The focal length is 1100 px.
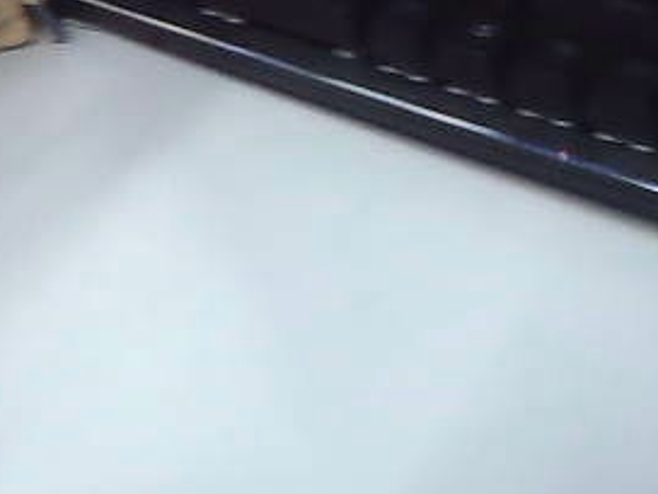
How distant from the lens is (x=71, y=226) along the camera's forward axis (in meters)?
0.355

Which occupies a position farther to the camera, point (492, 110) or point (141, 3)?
point (141, 3)

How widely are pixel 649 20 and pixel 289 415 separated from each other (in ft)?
0.465

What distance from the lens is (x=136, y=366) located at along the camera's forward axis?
1.024 feet

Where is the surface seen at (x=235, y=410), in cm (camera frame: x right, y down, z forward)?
(-2.5, 4.3, 29.4)

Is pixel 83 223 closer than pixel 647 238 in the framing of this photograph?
No

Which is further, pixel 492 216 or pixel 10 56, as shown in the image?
pixel 10 56

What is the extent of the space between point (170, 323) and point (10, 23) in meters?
0.151

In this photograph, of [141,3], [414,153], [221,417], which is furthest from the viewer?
[141,3]

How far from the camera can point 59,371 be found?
1.041ft

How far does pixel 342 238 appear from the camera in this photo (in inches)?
12.84

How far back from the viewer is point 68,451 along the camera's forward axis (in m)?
0.297

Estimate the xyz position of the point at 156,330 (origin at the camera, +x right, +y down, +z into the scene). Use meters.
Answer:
(-0.049, 0.024, 0.319)

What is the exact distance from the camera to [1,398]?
31.5 cm

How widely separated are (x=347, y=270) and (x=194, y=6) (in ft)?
0.364

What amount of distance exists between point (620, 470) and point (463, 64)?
4.79 inches

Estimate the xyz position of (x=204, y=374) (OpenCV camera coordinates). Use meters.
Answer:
(-0.034, 0.035, 0.305)

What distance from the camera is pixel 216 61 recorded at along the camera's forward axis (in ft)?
1.245

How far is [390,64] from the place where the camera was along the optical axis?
32.7 cm

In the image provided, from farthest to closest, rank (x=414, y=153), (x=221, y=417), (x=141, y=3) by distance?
(x=141, y=3)
(x=414, y=153)
(x=221, y=417)

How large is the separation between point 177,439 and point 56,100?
0.506ft

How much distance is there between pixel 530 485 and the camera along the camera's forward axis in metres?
0.258

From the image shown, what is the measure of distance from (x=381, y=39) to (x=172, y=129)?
0.279 feet
